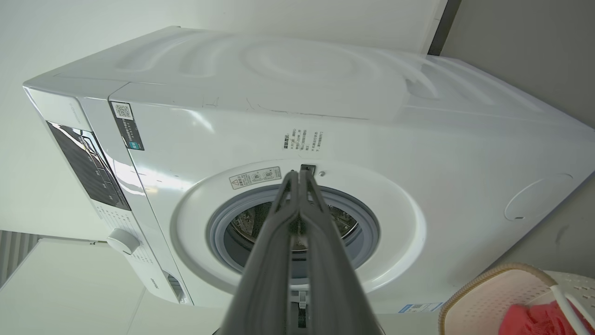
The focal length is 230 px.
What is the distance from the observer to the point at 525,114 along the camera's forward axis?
36.2cm

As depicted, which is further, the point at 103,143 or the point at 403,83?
the point at 403,83

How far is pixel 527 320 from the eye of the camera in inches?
15.65

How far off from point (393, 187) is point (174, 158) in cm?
32.3

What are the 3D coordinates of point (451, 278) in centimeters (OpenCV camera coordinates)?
(37.4, 27.6, 54.0)

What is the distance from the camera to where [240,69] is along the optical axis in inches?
15.02

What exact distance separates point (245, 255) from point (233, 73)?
413 millimetres

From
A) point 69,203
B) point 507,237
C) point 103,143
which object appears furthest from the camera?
point 69,203

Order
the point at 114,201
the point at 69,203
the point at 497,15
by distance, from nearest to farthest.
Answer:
the point at 114,201, the point at 497,15, the point at 69,203

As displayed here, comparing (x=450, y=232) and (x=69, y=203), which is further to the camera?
(x=69, y=203)

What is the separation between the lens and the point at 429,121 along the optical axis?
0.961 ft

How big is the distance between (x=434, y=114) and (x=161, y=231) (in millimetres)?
487

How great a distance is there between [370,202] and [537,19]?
0.542m

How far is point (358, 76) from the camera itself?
0.425 metres

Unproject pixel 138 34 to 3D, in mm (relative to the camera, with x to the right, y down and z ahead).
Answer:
(-506, -418, 718)

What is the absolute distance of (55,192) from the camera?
1.065 meters

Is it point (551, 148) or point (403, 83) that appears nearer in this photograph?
point (551, 148)

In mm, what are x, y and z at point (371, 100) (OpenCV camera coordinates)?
(109, -92, 331)

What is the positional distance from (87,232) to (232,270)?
49.12 inches

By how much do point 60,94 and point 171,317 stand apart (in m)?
1.149

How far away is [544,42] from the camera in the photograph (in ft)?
1.454

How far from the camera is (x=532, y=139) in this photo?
29.9 cm

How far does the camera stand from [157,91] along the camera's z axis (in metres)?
0.283
